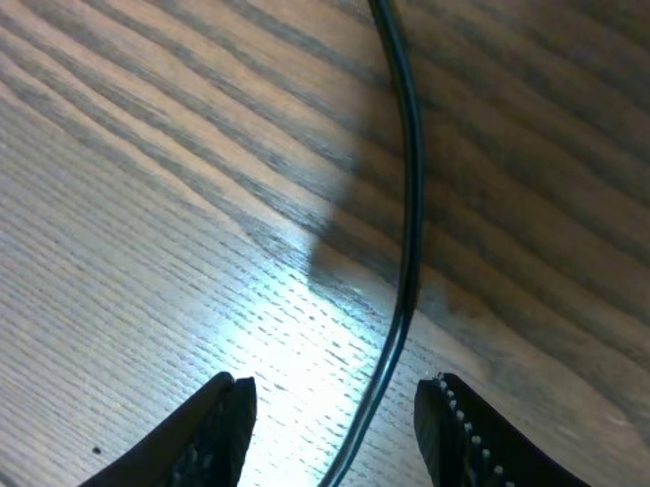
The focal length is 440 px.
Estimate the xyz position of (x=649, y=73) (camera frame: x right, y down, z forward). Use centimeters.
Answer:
(7.4, -3.9, 9.8)

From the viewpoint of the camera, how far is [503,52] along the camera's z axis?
0.103m

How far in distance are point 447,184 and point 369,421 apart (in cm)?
7.4

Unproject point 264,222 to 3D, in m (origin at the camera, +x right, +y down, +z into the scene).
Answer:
(-0.017, -0.006, 0.126)

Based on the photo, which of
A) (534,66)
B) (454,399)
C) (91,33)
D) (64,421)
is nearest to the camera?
(454,399)

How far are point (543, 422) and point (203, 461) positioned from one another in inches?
3.78

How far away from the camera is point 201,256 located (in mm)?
132

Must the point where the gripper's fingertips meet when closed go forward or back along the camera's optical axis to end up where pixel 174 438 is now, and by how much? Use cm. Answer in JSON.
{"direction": "back", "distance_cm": 2.8}

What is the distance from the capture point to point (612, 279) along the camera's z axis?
0.110m

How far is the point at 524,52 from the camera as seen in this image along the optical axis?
102 millimetres

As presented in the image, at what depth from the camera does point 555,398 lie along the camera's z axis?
120 mm

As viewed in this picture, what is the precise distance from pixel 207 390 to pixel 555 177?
3.69 inches

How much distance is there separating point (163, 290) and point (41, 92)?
6.8 cm

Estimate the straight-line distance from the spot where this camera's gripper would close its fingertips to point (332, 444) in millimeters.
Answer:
52

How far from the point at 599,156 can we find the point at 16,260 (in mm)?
176

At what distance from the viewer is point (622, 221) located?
10.6cm

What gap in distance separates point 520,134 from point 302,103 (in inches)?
2.19

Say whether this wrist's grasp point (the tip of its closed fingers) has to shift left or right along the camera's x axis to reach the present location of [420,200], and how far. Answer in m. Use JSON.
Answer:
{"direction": "right", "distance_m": 0.023}

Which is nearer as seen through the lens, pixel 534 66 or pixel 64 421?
pixel 534 66

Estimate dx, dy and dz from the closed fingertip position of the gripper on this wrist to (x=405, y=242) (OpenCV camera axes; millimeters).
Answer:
(20, -34, 23)

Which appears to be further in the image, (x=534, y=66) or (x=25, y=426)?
(x=25, y=426)

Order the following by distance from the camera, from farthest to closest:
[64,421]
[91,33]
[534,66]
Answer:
[64,421], [91,33], [534,66]

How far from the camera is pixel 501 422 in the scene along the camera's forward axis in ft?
0.233

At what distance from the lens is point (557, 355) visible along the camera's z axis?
11.7cm

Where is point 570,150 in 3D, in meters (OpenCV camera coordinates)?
(0.060, -0.023, 0.105)

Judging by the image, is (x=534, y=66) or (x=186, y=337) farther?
(x=186, y=337)

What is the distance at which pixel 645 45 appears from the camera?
0.097m
